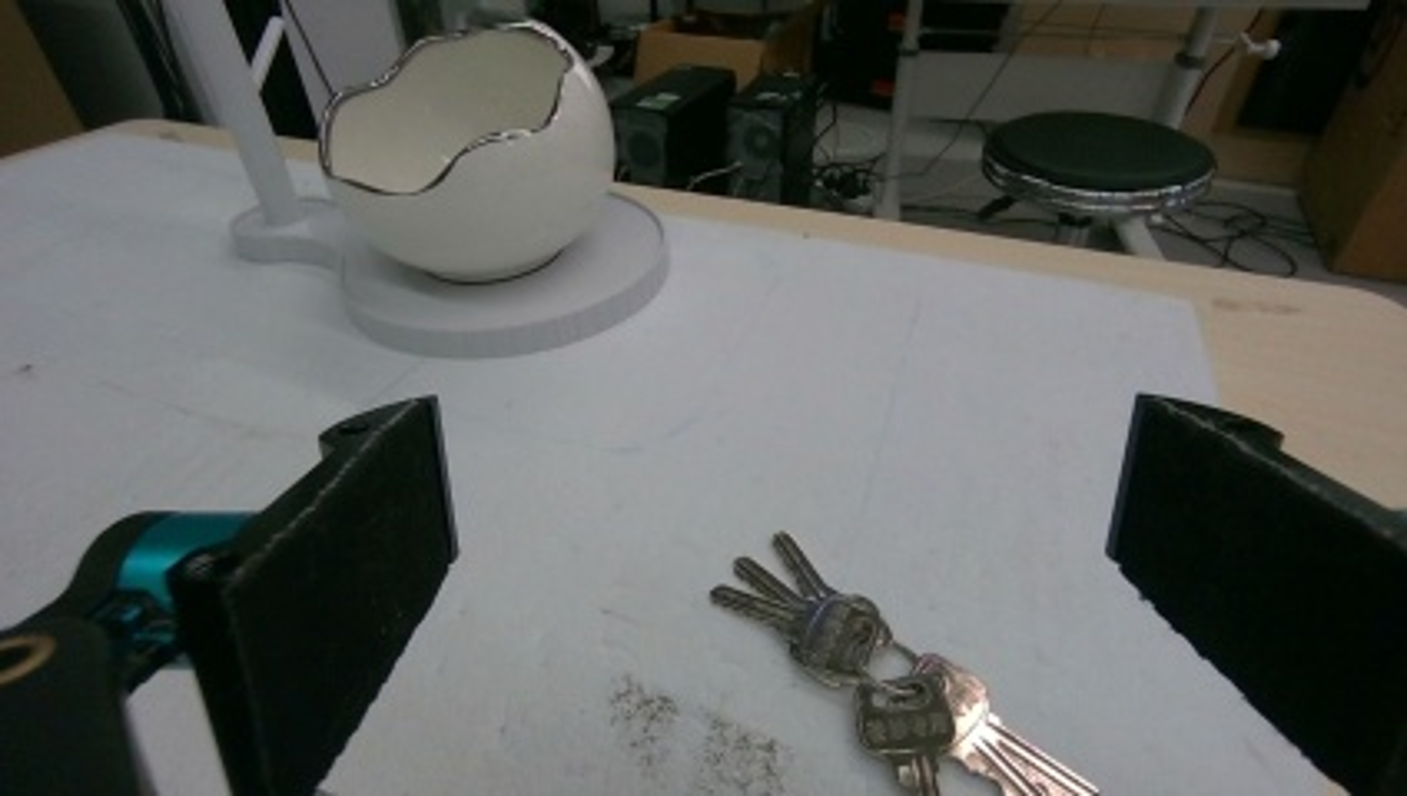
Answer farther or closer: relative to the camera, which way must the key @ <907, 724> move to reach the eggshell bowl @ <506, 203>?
farther
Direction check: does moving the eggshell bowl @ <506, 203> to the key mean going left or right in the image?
right
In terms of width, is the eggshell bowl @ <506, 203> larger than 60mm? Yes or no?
yes
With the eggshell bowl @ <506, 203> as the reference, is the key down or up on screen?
down
